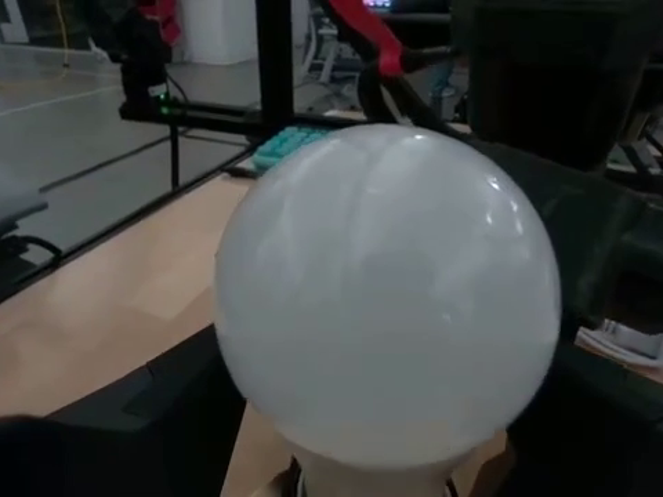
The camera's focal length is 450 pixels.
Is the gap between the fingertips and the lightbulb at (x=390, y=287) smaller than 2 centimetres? No.
